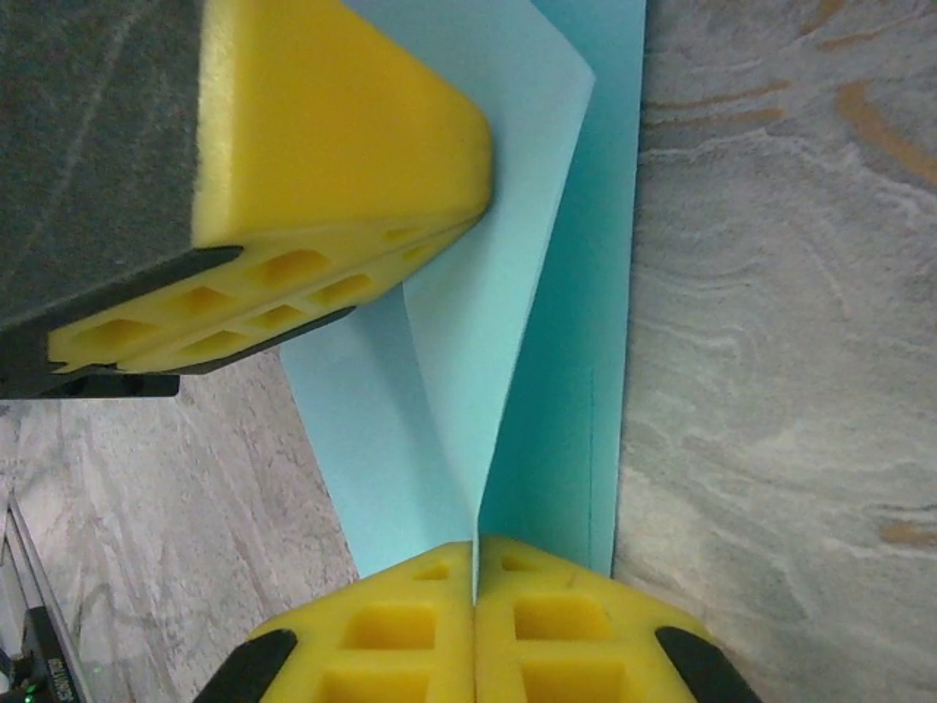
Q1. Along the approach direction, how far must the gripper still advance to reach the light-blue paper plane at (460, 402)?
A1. 2.1cm

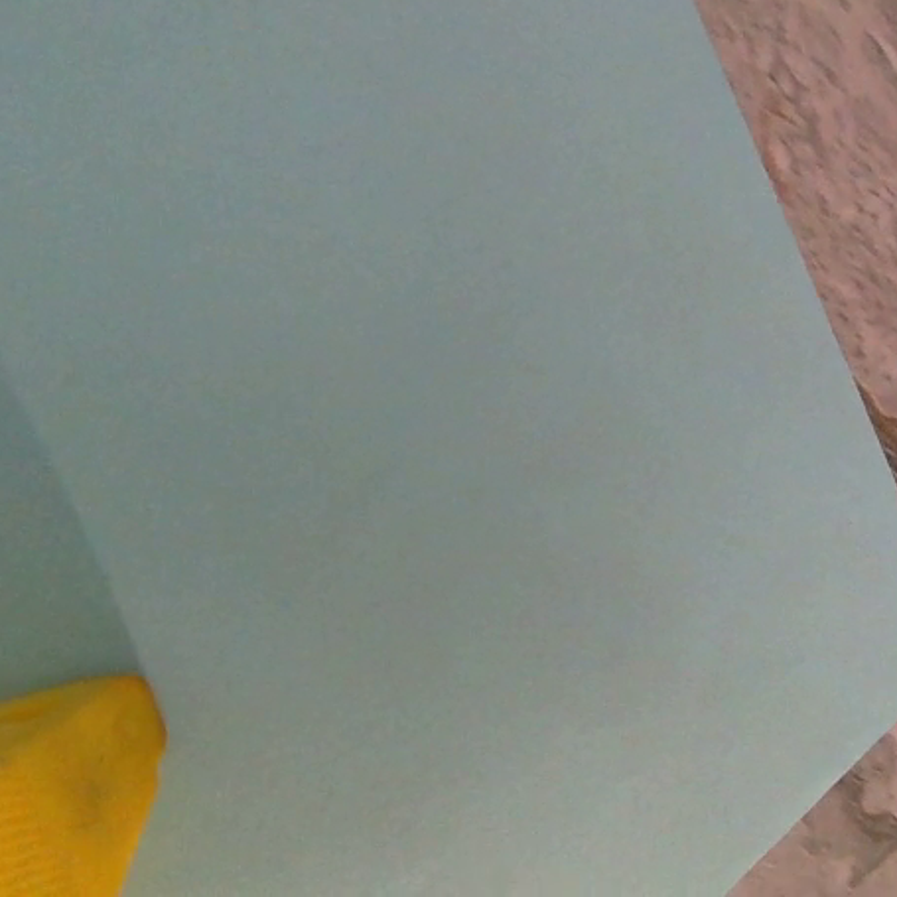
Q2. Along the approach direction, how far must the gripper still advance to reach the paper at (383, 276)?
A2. 3.3cm

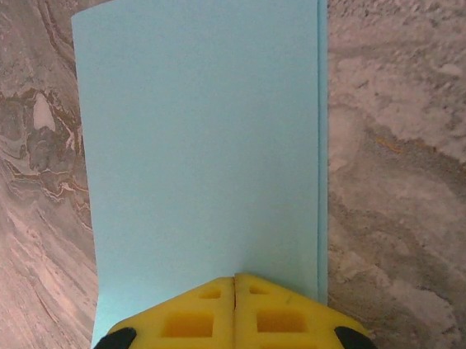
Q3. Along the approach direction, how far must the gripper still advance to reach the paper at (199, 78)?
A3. 2.6cm

